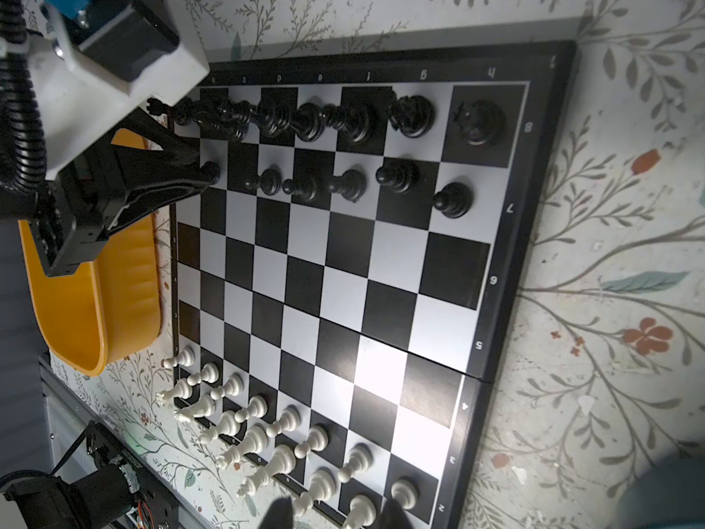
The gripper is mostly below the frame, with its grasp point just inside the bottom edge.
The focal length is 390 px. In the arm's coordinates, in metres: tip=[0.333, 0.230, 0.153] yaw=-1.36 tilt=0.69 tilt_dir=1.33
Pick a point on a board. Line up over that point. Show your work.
Board: at (342, 275)
Going straight down, the gripper lands at: (481, 367)
Offset right in the picture ≈ -0.085 m
Offset up in the picture ≈ 0.038 m
Picture right, in the arm's axes = (cos(yaw), sin(yaw)) = (cos(-1.36), sin(-1.36)) = (0.209, -0.978)
Picture up, in the arm's axes = (-sin(yaw), cos(yaw)) = (0.978, 0.209)
Move = offset right × picture right + offset up × picture up = -0.085 × (0.209, -0.978) + 0.038 × (0.978, 0.209) = (0.019, 0.091) m
New position = tip + move = (0.333, 0.230) + (0.019, 0.091) = (0.352, 0.321) m
Length of the move = √(0.019² + 0.091²) = 0.093 m
Lined up already (within 0.02 m)? 0.093 ≥ 0.02, so no
